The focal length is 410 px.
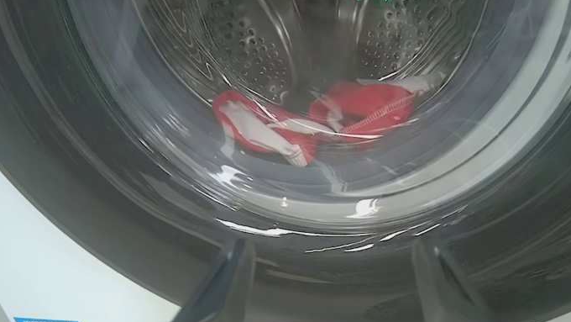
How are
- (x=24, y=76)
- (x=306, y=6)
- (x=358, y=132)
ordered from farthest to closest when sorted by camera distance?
1. (x=306, y=6)
2. (x=358, y=132)
3. (x=24, y=76)

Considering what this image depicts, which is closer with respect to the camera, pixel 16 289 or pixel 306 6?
pixel 16 289

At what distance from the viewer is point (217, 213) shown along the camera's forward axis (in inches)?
13.43

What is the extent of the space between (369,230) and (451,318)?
10.28 inches

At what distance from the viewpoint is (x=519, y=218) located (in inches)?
11.21

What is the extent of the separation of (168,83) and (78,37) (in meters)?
0.077

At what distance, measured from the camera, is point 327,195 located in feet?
1.166

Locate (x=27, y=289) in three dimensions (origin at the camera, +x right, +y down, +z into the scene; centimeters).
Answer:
(-25.5, 12.8, 41.4)

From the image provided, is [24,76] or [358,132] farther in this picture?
[358,132]

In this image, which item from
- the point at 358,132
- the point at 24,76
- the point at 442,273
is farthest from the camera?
the point at 358,132

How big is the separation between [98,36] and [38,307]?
0.954ft

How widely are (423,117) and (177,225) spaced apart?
0.228 m

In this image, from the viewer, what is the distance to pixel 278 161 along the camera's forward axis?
36.5 cm

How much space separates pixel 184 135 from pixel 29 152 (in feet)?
0.353

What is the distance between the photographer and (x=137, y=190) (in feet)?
1.056

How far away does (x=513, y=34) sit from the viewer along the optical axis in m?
0.293

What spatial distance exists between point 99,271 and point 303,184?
21.1cm

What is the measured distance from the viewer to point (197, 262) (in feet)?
1.078

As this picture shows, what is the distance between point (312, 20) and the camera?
0.636 m

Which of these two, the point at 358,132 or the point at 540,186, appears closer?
the point at 540,186

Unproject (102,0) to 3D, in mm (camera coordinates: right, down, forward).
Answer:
(-125, -110, 310)

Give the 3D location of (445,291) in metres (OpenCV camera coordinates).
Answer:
(0.032, 0.026, 0.077)

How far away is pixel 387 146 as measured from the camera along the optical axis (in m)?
0.364
